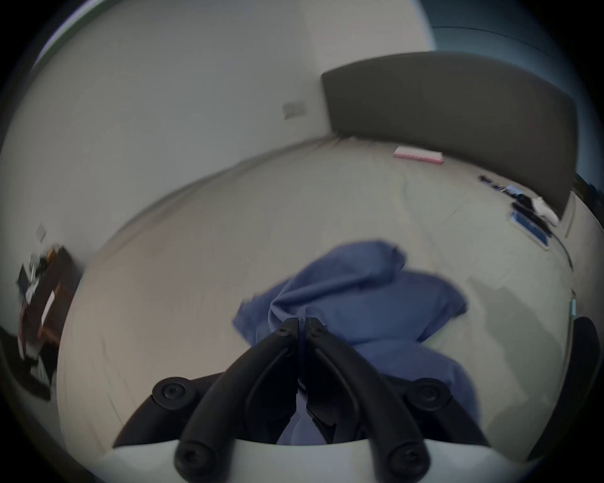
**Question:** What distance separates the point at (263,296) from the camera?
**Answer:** That's 23.9cm.

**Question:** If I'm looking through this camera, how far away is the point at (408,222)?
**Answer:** Close to 31.4cm.

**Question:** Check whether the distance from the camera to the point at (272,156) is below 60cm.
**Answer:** no

